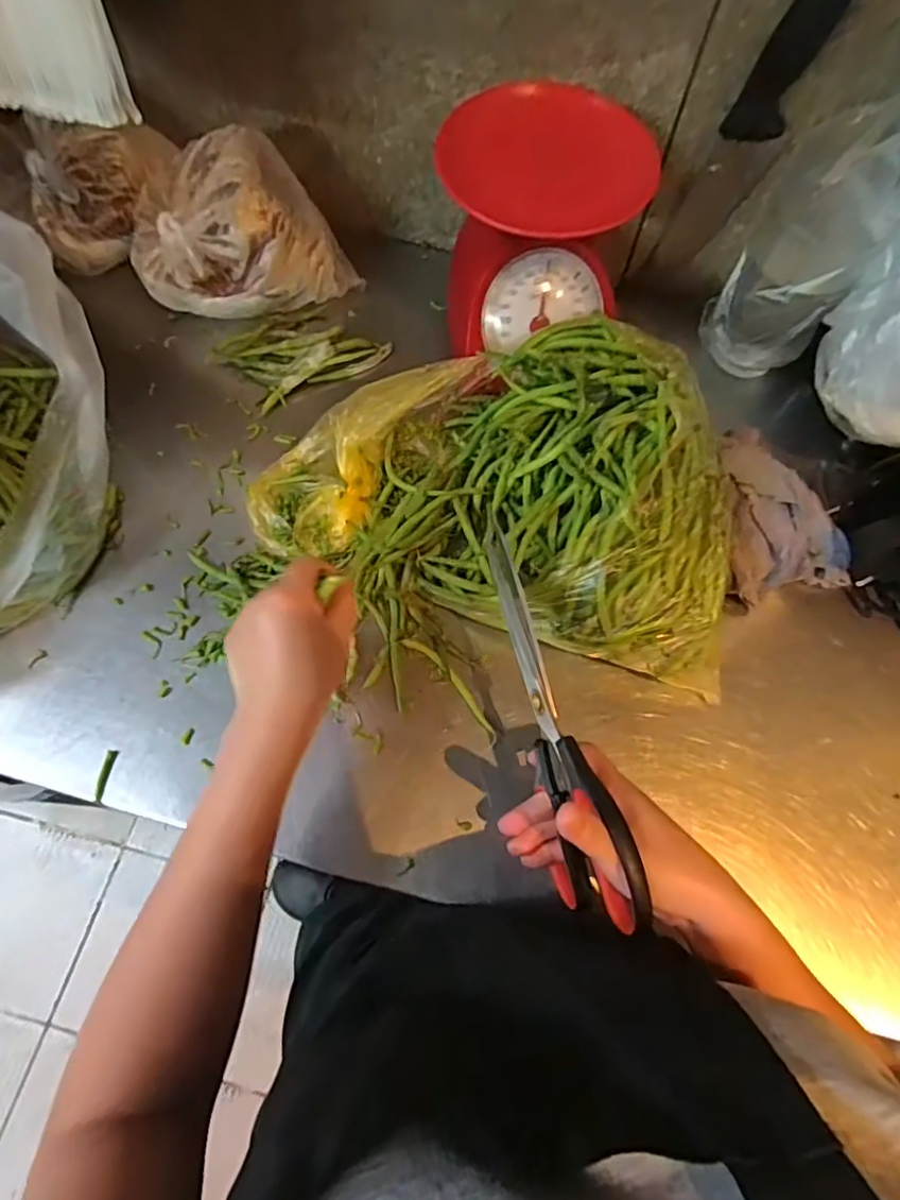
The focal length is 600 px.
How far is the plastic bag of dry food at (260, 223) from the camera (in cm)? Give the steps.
Endpoints: (189, 142), (289, 311)
True span ≈ 17.4 cm
Span in pixels = √((289 − 189)² + (311 − 142)²) = 196 px
Depth = focal length × true span / span in pixels = 600 × 17.4 / 196 = 53.3 cm
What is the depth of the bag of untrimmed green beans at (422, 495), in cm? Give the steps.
Endpoints: (249, 514), (732, 514)
True span ≈ 34.9 cm
Span in pixels = 732 − 249 = 483 px
Depth = focal length × true span / span in pixels = 600 × 34.9 / 483 = 43.4 cm
